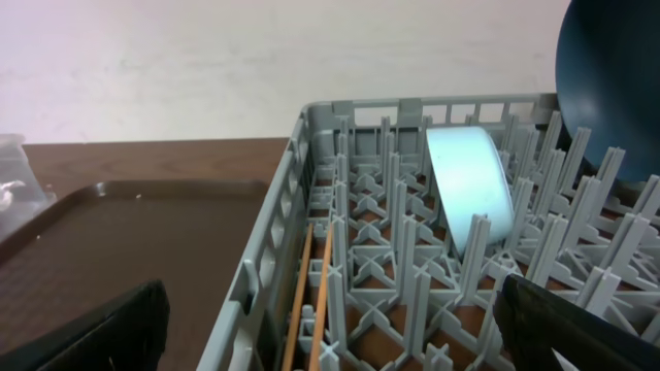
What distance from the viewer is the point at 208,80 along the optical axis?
58.1 cm

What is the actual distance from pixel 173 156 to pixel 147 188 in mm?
119

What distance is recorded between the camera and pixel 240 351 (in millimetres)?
182

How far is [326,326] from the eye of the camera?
10.47 inches

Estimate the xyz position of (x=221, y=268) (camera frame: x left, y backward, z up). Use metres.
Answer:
(0.107, -0.338, -0.086)

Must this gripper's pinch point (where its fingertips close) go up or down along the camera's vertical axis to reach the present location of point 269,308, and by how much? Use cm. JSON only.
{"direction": "down", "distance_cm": 5.2}

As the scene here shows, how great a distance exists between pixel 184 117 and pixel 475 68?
1.698ft

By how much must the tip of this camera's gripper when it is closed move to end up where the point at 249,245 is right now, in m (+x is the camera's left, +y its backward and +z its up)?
(0.051, -0.124, -0.006)

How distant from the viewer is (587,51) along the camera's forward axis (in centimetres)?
39.0

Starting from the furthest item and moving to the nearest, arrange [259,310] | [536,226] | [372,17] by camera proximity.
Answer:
[372,17]
[536,226]
[259,310]

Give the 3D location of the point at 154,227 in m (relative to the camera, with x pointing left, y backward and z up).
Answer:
(0.210, -0.405, -0.053)

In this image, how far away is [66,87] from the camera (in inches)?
23.84

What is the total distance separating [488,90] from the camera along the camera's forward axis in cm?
55.7

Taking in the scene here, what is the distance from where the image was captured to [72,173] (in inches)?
21.55

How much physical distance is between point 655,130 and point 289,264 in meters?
0.42

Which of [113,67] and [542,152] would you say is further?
[113,67]

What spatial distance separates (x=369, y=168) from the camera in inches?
18.73

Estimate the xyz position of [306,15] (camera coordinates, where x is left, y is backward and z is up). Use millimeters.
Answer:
(31, -520, 262)

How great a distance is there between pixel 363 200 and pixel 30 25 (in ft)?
2.07

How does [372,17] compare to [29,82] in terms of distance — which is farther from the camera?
[29,82]

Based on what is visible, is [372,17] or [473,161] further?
[372,17]

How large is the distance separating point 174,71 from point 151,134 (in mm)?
141

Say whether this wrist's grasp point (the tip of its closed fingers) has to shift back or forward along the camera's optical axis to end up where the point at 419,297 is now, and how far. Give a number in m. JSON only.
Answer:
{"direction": "forward", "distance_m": 0.113}

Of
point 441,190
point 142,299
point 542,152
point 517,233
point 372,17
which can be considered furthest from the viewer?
point 372,17

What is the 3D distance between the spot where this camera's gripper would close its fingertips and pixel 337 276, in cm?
11.2

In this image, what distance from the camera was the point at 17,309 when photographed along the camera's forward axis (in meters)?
0.31

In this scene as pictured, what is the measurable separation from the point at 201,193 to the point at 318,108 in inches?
7.88
